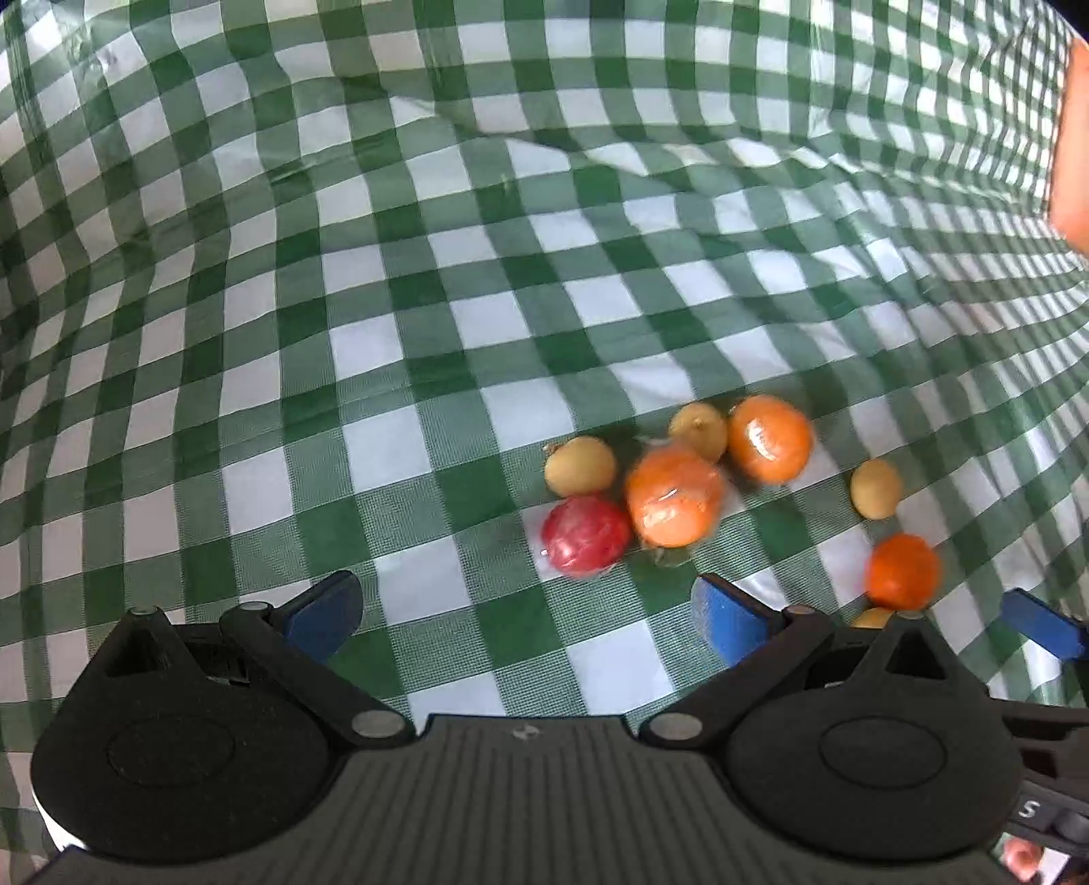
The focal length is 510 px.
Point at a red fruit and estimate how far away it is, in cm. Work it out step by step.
Position in the image: (584, 533)
Edges: (546, 554), (625, 514)
Apparent span = sqrt((625 - 546)^2 + (554 - 514)^2) = 89 px
Physical span ≈ 3.2 cm
Distance from the camera = focal length * physical span / apparent span = 510 * 3.2 / 89 = 18.3 cm
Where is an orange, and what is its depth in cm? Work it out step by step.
Position in the image: (674, 493)
Edges: (663, 446), (689, 543)
Apparent span = sqrt((689 - 663)^2 + (543 - 446)^2) = 100 px
Physical span ≈ 3.7 cm
Distance from the camera = focal length * physical span / apparent span = 510 * 3.7 / 100 = 18.9 cm
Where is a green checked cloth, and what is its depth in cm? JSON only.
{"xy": [323, 259], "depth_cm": 24.9}
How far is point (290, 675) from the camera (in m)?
0.07
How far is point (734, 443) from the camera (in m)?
0.20
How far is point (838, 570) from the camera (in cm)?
19.0
